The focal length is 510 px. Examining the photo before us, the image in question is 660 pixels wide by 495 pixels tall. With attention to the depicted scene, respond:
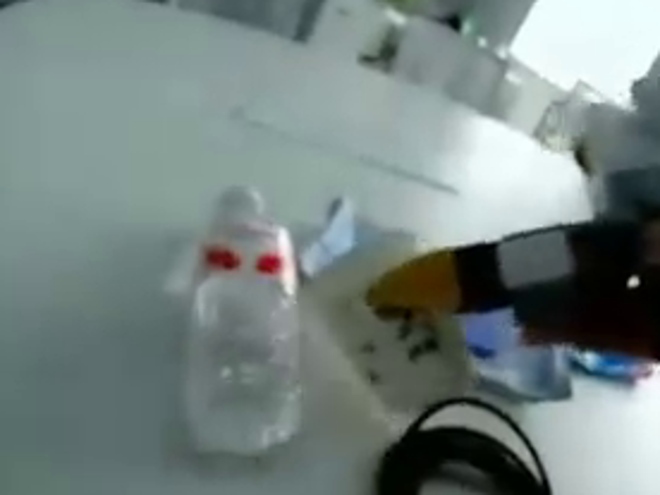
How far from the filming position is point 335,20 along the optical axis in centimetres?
301.9

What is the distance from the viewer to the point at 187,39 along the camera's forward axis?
78.6 centimetres

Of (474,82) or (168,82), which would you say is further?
(474,82)

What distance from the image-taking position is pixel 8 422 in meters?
0.179

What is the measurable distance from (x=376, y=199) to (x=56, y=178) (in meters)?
0.302

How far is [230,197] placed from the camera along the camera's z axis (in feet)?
1.060

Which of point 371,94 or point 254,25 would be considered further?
point 254,25

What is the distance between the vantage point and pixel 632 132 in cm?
21.2

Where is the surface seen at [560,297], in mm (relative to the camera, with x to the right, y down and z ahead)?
(103, 20, 210)

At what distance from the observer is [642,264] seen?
19.6 cm

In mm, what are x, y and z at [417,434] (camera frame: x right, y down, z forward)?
(46, 99, 256)

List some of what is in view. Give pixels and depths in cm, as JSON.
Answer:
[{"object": "bottle", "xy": [240, 338], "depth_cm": 22.4}]

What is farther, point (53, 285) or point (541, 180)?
point (541, 180)

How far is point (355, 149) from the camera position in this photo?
0.608 m

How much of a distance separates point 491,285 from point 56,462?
202mm

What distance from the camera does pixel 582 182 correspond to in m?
1.112

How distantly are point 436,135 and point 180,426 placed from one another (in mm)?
715

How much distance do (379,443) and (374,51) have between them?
360.6cm
